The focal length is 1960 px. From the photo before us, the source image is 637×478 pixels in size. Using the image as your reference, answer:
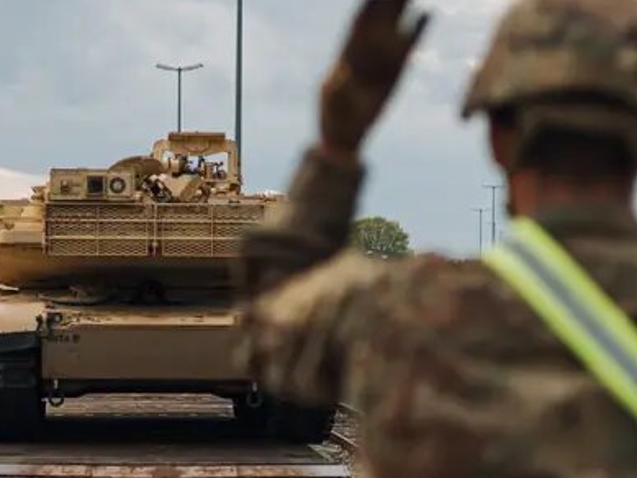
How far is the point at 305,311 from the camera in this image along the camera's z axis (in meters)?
2.52

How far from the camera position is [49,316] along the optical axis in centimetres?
1523

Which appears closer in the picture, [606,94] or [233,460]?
[606,94]

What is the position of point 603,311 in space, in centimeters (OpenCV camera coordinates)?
(33, 8, 229)

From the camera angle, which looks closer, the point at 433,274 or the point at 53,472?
the point at 433,274

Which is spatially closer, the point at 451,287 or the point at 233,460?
the point at 451,287

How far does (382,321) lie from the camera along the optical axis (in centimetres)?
242

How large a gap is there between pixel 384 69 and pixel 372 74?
2 centimetres

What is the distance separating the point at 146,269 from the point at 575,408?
13.9 metres

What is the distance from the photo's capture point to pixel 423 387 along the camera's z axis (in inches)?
92.8

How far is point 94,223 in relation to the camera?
15.9m

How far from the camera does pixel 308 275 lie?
8.46 ft

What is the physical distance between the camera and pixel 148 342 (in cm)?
1518

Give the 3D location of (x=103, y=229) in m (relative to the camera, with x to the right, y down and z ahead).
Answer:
(-1.74, -0.07, 15.87)

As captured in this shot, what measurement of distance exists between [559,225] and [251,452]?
13693 millimetres

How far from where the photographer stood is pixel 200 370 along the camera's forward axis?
1520 centimetres

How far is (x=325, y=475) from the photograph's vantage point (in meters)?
13.9

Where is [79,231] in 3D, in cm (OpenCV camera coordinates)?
(-194, -6, 1587)

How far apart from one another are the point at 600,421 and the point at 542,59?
1.44 ft

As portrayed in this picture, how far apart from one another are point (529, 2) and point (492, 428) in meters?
0.53

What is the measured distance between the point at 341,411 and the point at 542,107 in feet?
72.2
